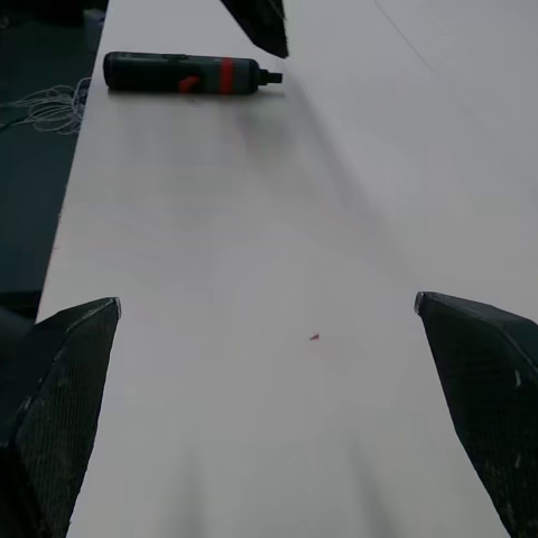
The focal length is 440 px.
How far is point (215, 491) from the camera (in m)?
0.203
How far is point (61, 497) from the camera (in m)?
0.067
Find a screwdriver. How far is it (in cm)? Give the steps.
Location: (192, 73)
Opposite edges: (103, 71), (280, 78)
Span in pixels = √((280 - 103)² + (78 - 71)²) = 177 px
True span ≈ 16.9 cm
Depth = focal length · true span / span in pixels = 440 · 16.9 / 177 = 42.0 cm
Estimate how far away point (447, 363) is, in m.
0.090
